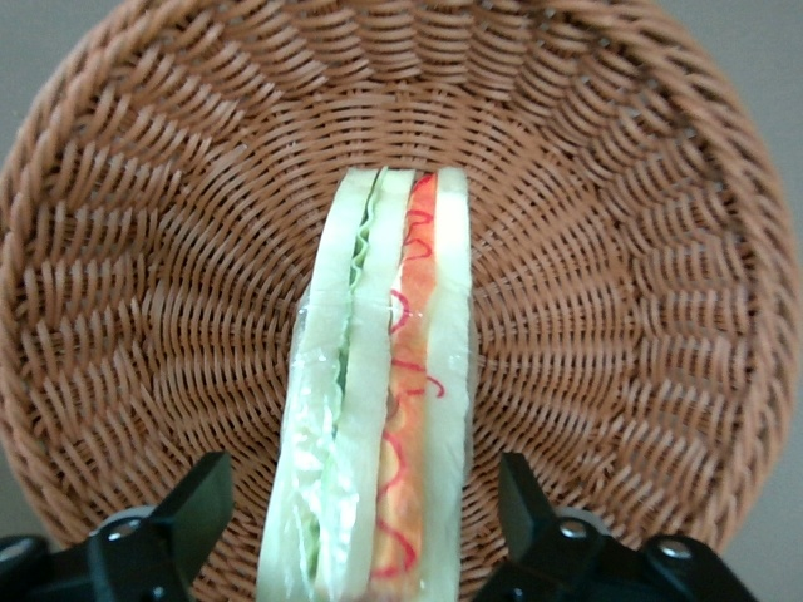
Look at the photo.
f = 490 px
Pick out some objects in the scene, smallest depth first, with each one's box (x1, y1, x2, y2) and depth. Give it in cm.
1. wrapped hot dog sandwich: [257, 168, 476, 602], 11.8 cm
2. brown wicker basket: [0, 0, 799, 599], 20.0 cm

